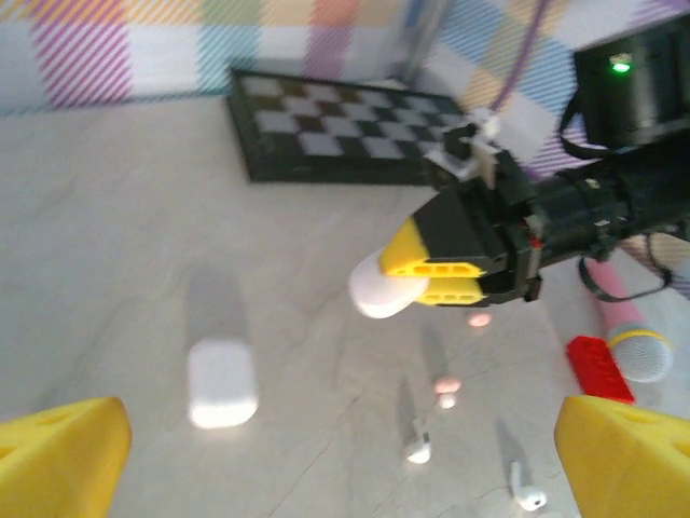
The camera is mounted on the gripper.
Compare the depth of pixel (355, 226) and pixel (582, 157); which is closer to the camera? pixel (582, 157)
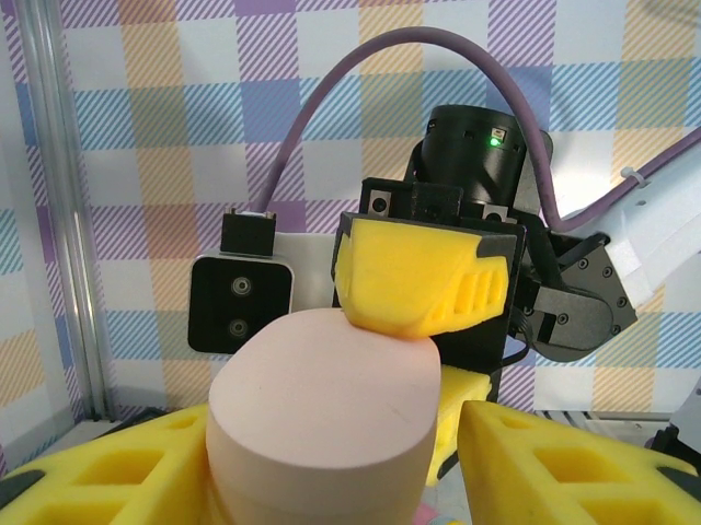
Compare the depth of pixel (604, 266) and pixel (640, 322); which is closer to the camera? pixel (604, 266)
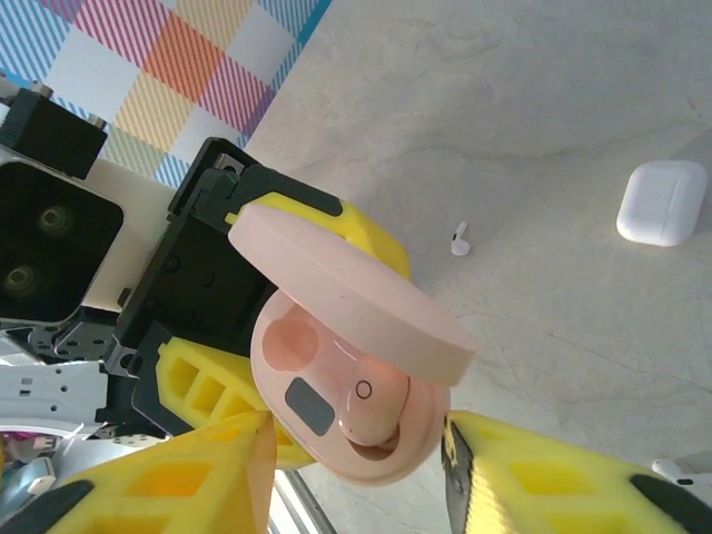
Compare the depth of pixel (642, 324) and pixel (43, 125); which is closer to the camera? pixel (43, 125)
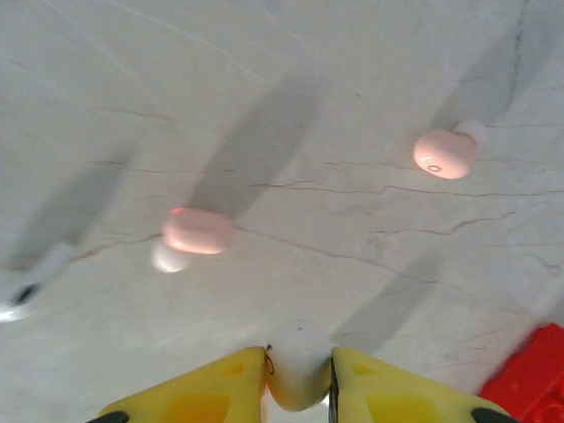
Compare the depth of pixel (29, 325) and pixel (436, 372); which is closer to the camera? pixel (29, 325)
